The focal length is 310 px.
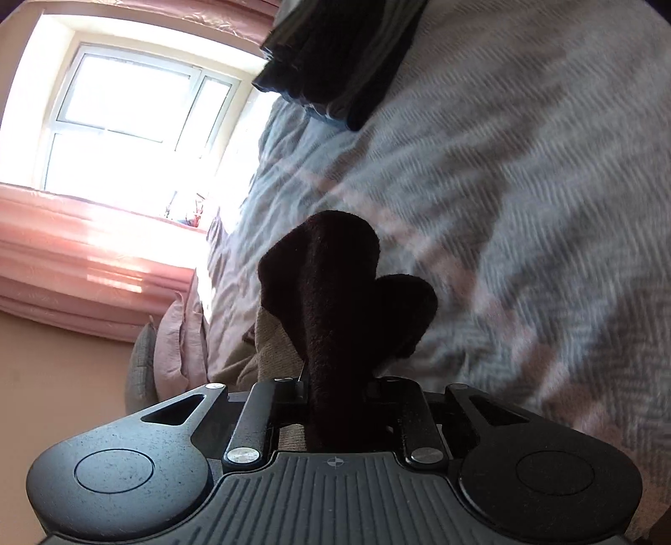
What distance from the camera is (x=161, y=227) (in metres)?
1.642

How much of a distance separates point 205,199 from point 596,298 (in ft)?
8.139

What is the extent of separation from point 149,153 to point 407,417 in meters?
2.597

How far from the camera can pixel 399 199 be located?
0.323 meters

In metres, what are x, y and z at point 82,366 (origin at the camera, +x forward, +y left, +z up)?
(1.568, 1.694, -0.485)

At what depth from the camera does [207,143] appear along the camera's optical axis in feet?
7.128

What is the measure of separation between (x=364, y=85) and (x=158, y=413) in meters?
0.483

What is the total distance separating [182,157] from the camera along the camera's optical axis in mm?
2140

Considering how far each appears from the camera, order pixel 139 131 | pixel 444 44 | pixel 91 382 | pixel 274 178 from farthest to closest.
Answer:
pixel 139 131 > pixel 91 382 > pixel 274 178 > pixel 444 44

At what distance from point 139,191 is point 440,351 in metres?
2.534

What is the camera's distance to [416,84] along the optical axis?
31.4cm

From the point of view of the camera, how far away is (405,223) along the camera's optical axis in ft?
1.022

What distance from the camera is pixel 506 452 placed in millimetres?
54

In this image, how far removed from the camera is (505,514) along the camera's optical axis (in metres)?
0.038

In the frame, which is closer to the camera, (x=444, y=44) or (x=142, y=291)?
(x=444, y=44)

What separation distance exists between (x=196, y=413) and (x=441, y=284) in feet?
0.765

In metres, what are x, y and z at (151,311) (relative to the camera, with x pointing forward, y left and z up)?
(1.837, 1.216, -0.117)

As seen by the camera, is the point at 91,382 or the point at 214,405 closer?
the point at 214,405

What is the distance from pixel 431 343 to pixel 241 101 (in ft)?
8.294

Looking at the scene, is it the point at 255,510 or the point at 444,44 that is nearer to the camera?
the point at 255,510

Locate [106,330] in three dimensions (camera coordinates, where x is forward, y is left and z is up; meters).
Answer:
(1.811, 1.632, -0.261)

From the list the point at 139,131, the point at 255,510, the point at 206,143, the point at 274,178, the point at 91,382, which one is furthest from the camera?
the point at 206,143

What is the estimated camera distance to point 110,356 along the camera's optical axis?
5.884 feet
